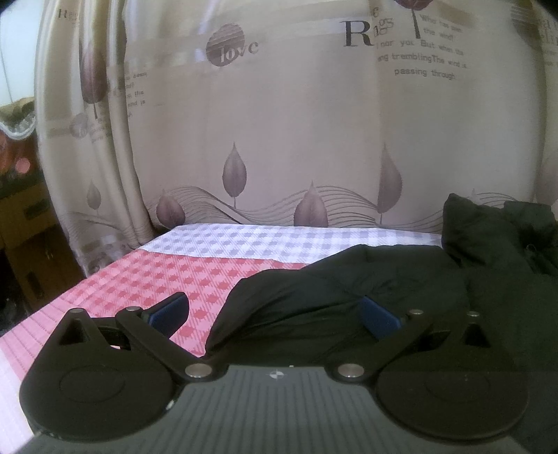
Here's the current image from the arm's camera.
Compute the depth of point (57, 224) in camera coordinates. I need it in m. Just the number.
0.581
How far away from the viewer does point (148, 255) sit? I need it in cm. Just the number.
38.7
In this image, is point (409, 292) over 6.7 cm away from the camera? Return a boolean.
true
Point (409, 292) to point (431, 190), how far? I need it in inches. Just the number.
8.3
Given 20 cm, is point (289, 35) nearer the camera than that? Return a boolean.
false
